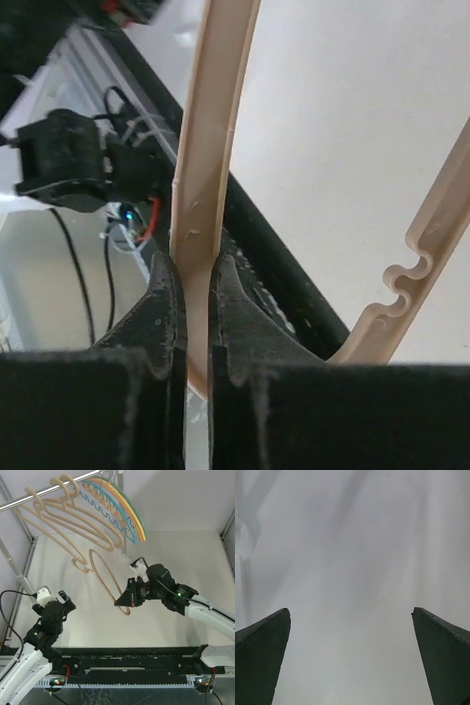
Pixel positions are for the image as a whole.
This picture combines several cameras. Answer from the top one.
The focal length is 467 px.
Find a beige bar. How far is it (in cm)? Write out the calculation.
Position in the image: (212, 136)
Endpoints: (176, 166), (227, 174)
Span in pixels = sqrt((227 - 176)**2 + (174 - 166)**2) = 52 px
Physical span ~ 1.5 cm
Distance from the camera = focal length * physical span / span in pixels = 467 * 1.5 / 52 = 13.5 cm
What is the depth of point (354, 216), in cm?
35.5
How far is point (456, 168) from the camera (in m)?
0.144
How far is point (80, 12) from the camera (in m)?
0.276
